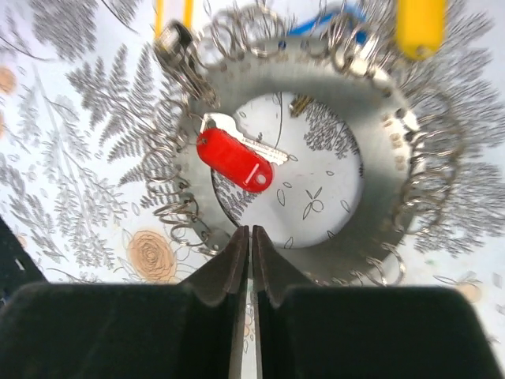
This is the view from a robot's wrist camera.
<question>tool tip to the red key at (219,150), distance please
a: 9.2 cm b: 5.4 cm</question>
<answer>b</answer>
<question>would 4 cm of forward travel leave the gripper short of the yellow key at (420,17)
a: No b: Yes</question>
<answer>b</answer>
